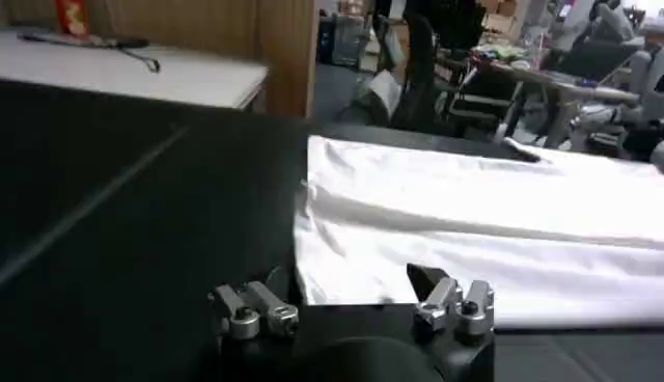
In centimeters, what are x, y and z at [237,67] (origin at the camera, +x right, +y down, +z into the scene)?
(-26.1, -34.7, 96.3)

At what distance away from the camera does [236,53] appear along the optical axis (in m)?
1.317

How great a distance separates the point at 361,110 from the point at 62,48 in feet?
10.385

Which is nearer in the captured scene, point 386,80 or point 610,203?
point 610,203

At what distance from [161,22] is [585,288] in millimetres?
1430

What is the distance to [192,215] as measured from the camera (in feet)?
1.015

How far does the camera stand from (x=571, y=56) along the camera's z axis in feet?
6.001

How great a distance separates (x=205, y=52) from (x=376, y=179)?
3.084ft

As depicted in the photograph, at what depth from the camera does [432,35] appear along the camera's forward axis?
146.6 centimetres

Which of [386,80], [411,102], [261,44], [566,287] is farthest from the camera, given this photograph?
[386,80]

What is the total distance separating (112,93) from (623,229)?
2.495 ft

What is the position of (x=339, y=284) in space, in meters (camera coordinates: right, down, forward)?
(0.007, 0.067, 0.244)

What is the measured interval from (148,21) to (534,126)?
116.34 inches

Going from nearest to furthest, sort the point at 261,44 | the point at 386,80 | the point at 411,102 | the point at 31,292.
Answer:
the point at 31,292 < the point at 261,44 < the point at 411,102 < the point at 386,80

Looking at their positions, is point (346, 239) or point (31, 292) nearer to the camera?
point (31, 292)

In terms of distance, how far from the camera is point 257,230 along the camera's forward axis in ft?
0.993

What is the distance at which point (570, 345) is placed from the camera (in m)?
0.232

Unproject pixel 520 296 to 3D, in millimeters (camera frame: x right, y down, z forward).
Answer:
(149, 82, 265)

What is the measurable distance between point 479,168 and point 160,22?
125.1 centimetres

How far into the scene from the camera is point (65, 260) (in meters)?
0.241

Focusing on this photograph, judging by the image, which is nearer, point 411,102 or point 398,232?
point 398,232

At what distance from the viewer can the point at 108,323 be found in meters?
0.204

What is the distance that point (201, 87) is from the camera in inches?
28.72
